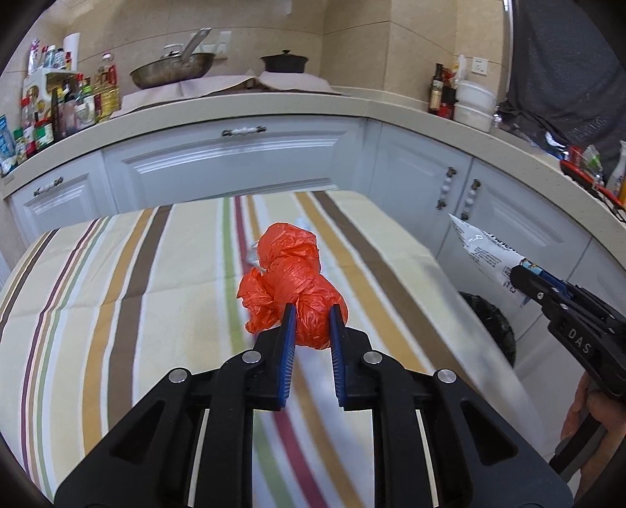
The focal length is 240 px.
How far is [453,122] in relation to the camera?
433 millimetres

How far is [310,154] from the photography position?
703 millimetres

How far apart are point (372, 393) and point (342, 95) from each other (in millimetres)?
803

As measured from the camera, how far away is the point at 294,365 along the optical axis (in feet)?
0.584

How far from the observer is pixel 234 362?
72 mm

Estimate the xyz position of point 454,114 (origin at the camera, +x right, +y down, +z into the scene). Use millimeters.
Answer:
(585, -578, 765)

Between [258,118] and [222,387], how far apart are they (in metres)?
0.645

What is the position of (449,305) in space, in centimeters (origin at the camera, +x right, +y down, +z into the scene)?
(15.2, 6.0, 23.7)

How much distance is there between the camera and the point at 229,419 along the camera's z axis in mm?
49

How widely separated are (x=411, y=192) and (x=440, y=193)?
0.419 feet

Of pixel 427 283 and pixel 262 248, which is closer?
pixel 262 248

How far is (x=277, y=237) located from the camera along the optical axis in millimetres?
149

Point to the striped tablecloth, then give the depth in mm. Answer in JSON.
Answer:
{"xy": [129, 274], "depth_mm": 235}

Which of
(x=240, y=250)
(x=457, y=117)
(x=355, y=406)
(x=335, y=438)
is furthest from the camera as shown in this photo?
(x=457, y=117)

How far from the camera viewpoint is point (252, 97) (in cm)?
50.3

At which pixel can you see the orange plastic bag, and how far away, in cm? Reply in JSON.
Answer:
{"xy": [291, 281], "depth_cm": 12.6}

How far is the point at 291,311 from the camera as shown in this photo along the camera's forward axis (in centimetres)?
10.9

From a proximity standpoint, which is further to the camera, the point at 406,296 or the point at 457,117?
the point at 457,117

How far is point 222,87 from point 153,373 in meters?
0.653
